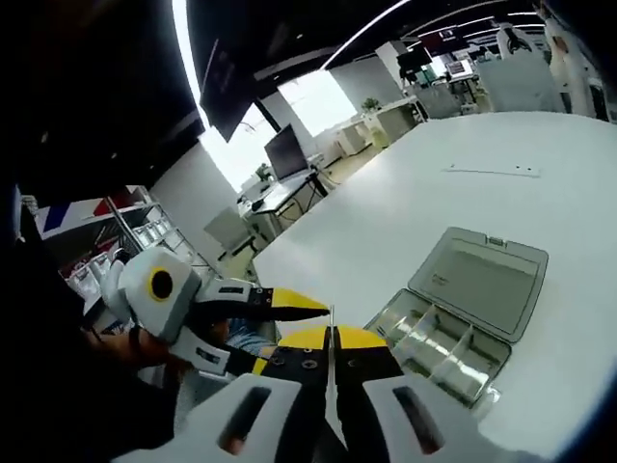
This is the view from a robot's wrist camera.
The table at (404, 216) lies at a distance from the divider at (332, 333) of about 39 centimeters.
Out of the divider at (332, 333) and the table at (404, 216), the one further from the camera is the table.
Between point (470, 291) and point (381, 236), the one closer to the camera is point (470, 291).
The scene depth at point (206, 201) is 390 centimeters.
